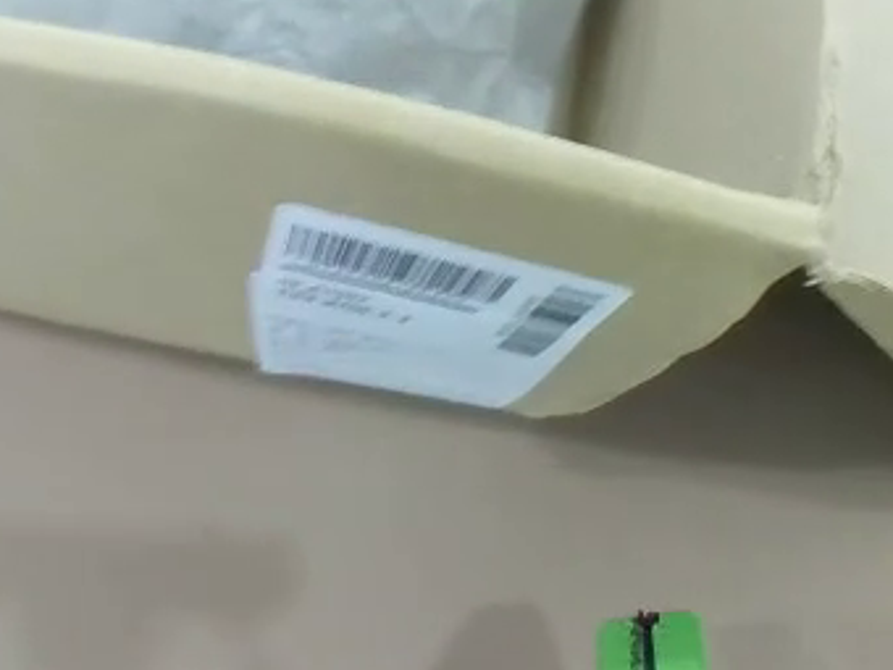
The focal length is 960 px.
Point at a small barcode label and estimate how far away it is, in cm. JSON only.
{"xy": [332, 253], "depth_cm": 12.6}
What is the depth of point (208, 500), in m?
0.193
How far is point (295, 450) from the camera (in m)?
0.202
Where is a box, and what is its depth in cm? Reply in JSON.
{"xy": [868, 59], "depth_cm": 13.3}
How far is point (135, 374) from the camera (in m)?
0.192
